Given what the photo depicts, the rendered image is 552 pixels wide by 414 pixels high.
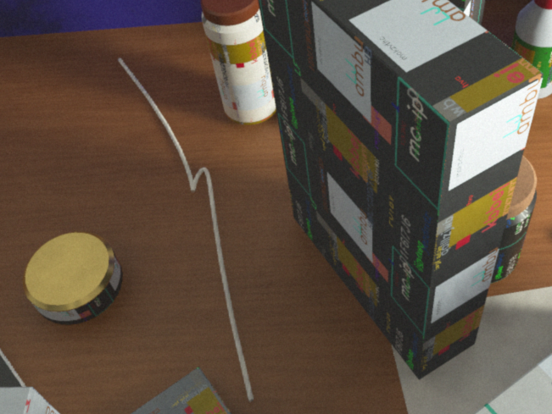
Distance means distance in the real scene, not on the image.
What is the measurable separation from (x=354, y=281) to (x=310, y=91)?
0.648ft

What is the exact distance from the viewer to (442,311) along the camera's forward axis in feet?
1.609

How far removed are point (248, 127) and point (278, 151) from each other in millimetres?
51

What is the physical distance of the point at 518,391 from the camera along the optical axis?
27.6 cm

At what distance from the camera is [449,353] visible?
0.564 meters

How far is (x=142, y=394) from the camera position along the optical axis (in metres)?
0.593

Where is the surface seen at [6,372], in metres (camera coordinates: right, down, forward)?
(-0.234, 0.144, 0.611)

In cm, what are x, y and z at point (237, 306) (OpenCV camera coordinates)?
(-3.5, 9.0, 63.2)

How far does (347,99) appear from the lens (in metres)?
0.421

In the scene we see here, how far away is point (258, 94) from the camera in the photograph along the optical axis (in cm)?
72.5

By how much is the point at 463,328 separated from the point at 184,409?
0.748 feet

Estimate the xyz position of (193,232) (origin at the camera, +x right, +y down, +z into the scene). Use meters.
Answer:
(-0.081, 0.025, 0.687)

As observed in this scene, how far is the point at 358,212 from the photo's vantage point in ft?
1.651

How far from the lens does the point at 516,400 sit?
27.5 centimetres

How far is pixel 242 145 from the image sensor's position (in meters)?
0.749

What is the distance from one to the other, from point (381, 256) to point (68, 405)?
300 mm
